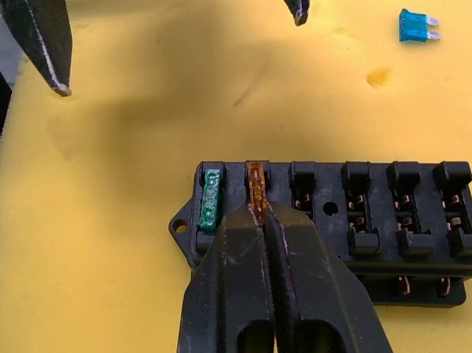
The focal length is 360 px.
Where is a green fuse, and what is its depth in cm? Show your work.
Location: (209, 202)
Edges: (207, 231), (214, 169)
Apparent size = sqrt((214 - 207)^2 + (231 - 169)^2) = 62 px
Real size ≈ 2.1 cm
Distance = focal length * real size / apparent size = 360 * 2.1 / 62 = 12.2 cm
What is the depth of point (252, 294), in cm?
6.2
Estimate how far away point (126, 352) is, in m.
0.123
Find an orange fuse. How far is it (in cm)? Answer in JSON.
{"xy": [254, 183], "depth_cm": 11.6}
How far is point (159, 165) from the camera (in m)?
0.156
